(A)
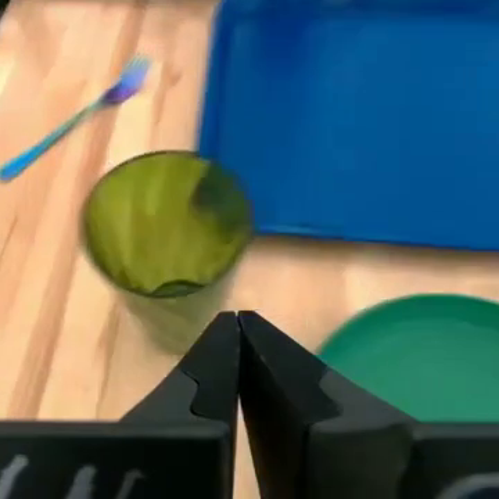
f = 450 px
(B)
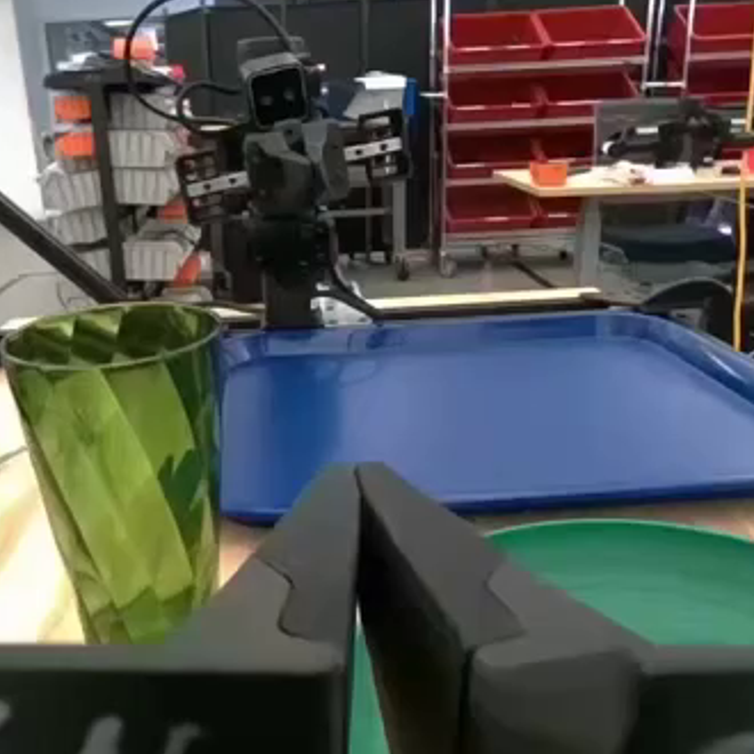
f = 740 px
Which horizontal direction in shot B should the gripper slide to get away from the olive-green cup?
right
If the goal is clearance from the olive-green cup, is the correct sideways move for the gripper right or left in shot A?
right
